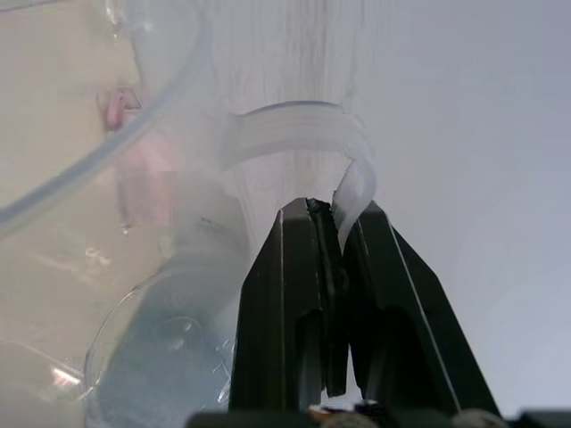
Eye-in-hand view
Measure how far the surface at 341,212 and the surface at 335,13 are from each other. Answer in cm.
46.2 centimetres.
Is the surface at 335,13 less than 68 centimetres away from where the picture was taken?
Yes.
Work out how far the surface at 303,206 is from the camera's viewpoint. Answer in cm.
7.8 centimetres.
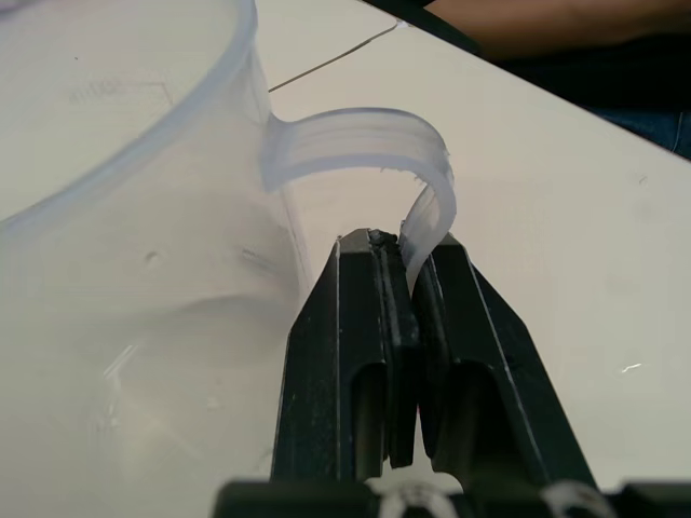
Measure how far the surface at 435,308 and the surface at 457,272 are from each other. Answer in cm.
0.8 centimetres.
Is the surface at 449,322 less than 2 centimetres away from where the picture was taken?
No.
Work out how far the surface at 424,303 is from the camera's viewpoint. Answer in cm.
6.4 centimetres.
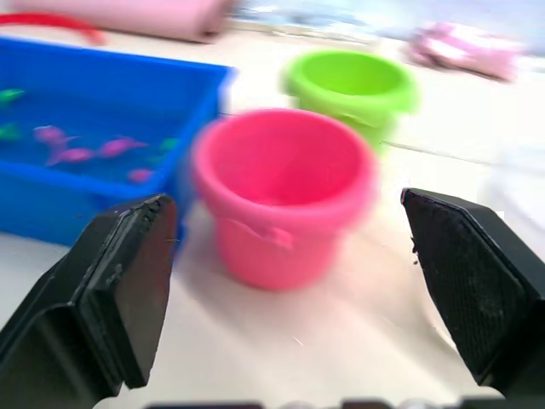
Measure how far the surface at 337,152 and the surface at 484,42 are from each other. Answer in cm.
47.7 centimetres.
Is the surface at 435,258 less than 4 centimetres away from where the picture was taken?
No.
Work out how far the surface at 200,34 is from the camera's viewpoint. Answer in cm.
50.4 centimetres.
